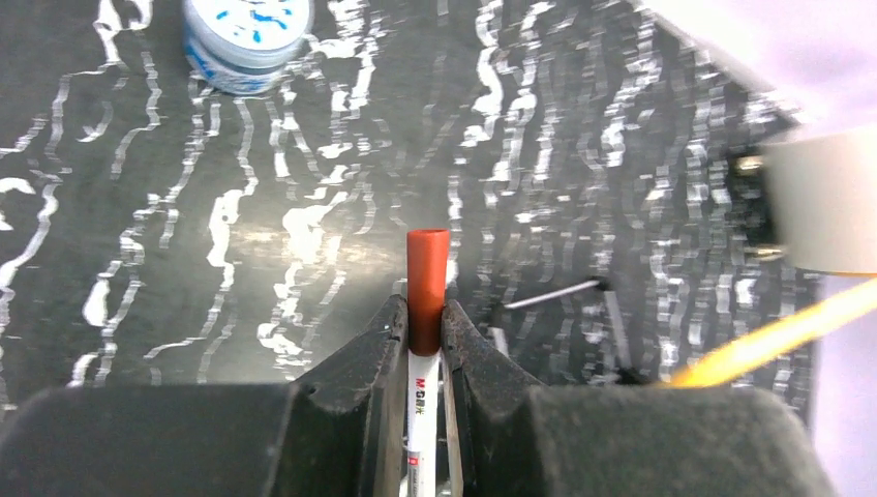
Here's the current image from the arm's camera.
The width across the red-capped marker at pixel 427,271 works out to 11 millimetres.
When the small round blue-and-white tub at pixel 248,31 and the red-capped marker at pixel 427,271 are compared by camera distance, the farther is the small round blue-and-white tub.
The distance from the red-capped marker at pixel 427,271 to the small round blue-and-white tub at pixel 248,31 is 191 millimetres.
